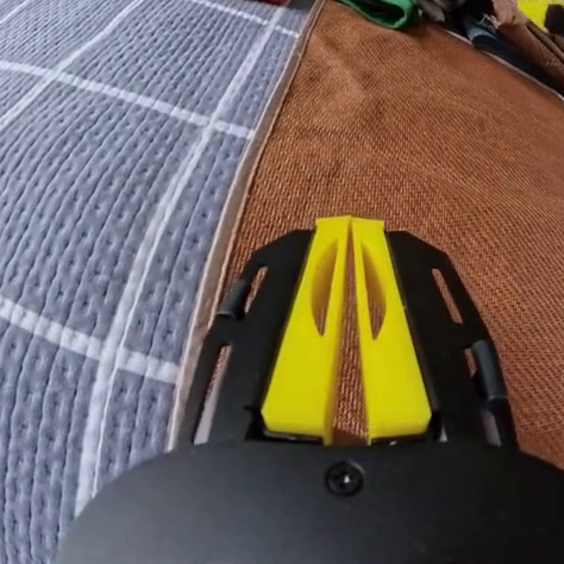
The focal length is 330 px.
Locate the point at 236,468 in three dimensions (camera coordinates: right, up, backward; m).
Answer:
(-0.009, -0.034, -0.057)

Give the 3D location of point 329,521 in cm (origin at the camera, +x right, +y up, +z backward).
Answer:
(0.6, -4.0, -4.8)

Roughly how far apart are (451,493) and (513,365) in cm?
37.7

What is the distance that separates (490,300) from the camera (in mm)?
365

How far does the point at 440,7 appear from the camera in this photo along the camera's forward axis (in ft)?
2.04

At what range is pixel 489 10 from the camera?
62.2 centimetres

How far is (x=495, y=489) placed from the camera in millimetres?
45

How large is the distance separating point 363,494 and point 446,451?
0.055ft

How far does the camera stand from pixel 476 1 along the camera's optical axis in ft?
1.97

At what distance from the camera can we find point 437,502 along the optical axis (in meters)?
0.05

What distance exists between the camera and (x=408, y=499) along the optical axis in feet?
0.16

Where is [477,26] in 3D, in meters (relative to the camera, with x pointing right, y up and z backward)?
(0.542, 0.729, -0.657)

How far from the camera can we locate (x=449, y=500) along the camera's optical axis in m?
0.05

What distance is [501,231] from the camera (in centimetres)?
41.1
